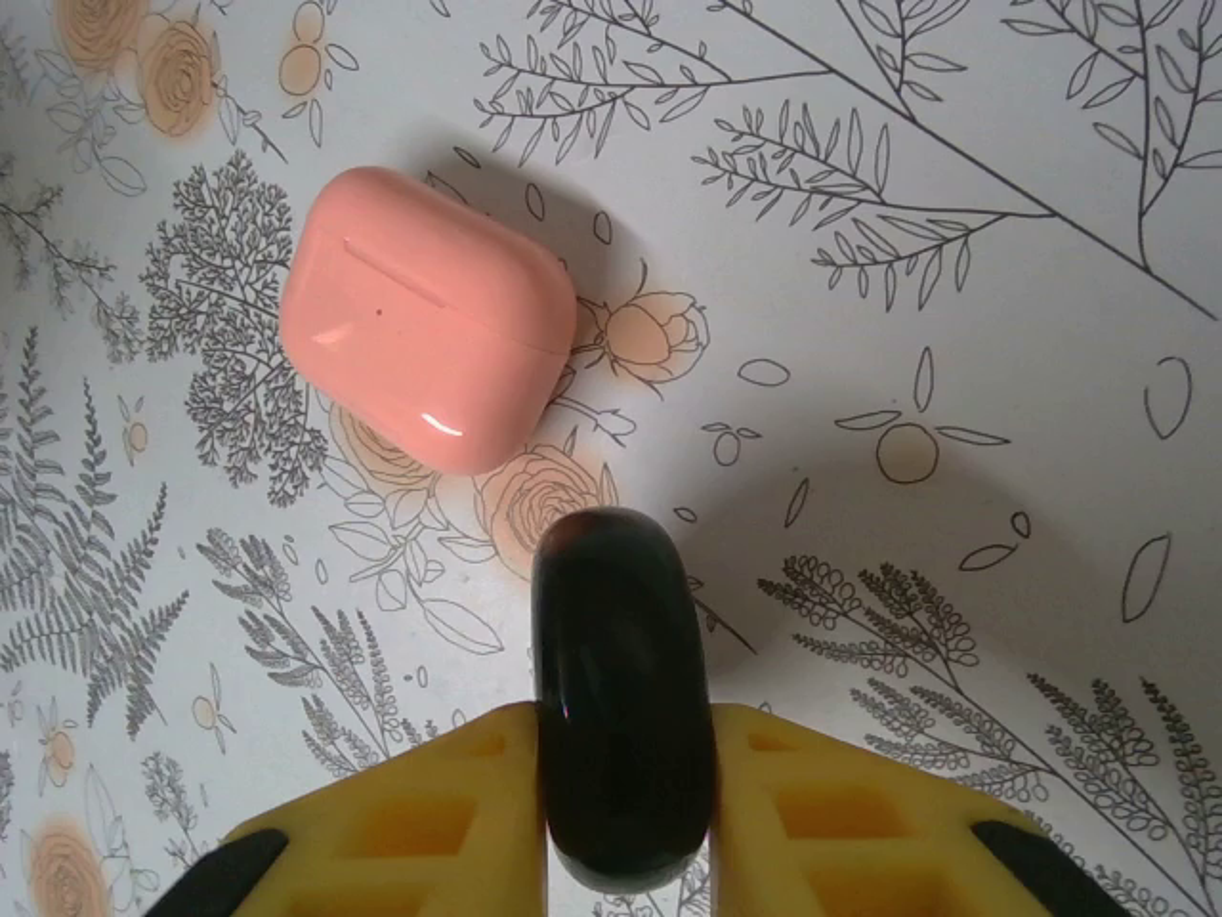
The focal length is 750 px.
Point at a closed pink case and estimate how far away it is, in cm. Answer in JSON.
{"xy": [430, 316], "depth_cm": 12.5}
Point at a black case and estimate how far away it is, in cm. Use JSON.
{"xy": [621, 669], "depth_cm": 8.1}
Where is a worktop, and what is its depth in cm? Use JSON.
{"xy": [995, 383], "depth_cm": 10.8}
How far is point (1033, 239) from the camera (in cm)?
10.5
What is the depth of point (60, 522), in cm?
21.1
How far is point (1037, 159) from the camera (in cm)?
10.4
